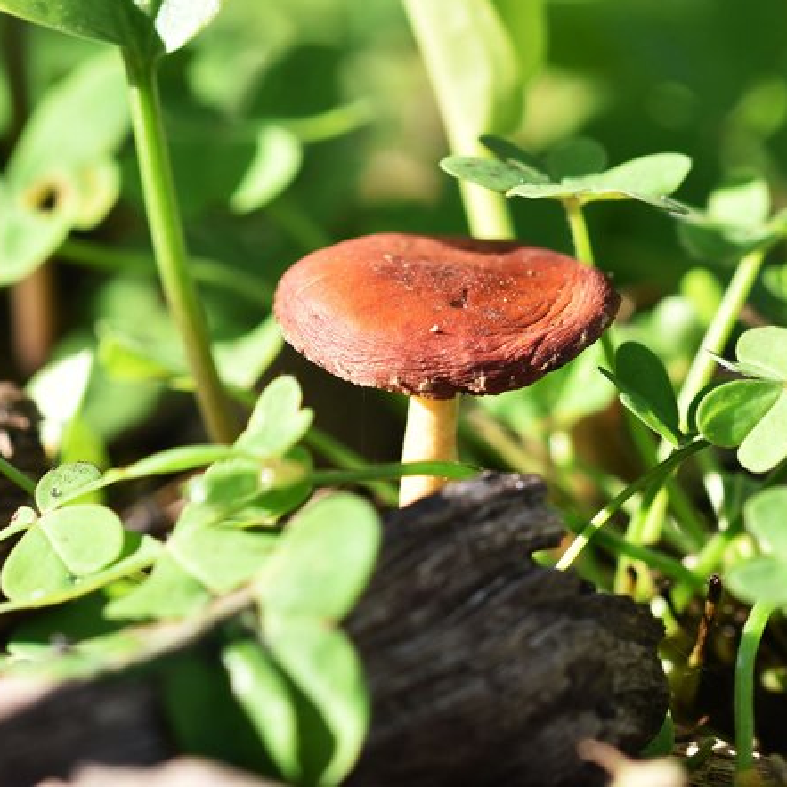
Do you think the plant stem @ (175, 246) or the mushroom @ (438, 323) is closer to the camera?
The mushroom, by the look of it.
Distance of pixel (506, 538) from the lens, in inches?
6.8 in.
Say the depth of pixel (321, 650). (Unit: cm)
It's about 15.6 cm away.
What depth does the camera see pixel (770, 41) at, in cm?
30.8 cm, roughly.
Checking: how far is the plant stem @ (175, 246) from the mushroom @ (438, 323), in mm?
That's roughly 35 mm.
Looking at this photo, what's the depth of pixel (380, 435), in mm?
The depth is 257 mm.
